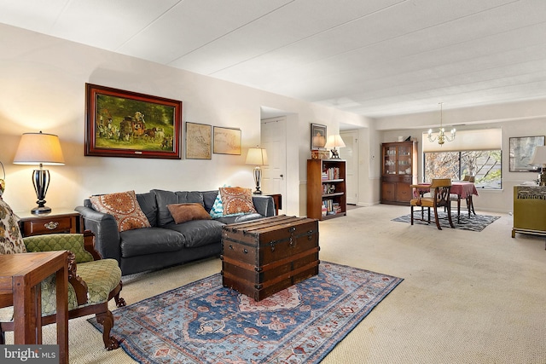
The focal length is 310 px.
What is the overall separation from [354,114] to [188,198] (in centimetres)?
538

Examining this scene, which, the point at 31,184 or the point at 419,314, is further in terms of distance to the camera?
the point at 31,184

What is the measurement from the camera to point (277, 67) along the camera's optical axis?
426cm

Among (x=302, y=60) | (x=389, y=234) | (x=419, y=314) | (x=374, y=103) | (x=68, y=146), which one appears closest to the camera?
(x=419, y=314)

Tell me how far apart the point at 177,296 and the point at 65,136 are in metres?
2.19

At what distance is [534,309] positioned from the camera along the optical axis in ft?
7.68

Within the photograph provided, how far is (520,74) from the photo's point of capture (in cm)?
459

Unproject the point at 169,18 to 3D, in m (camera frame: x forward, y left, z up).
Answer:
(2.86, 0.96, 1.51)

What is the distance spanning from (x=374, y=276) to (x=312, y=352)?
4.82 feet

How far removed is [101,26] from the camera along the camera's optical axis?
118 inches

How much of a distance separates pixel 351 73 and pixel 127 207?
11.6ft

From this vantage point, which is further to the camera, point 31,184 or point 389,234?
point 389,234

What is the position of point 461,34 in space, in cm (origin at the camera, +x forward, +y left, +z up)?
(322, -196, 154)

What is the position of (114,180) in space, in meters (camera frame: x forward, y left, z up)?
(3.71, 1.90, 0.02)

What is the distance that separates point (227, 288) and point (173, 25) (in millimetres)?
2540

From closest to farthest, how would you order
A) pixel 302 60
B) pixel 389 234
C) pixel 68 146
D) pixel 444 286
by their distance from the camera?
pixel 444 286 → pixel 68 146 → pixel 302 60 → pixel 389 234

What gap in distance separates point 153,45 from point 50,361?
3143mm

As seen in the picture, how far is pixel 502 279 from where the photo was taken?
2.98m

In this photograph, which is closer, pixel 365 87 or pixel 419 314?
pixel 419 314

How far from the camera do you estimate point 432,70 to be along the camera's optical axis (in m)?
4.43

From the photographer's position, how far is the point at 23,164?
2904mm

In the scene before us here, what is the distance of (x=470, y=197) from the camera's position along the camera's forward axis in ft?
22.1

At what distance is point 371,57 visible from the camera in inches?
153
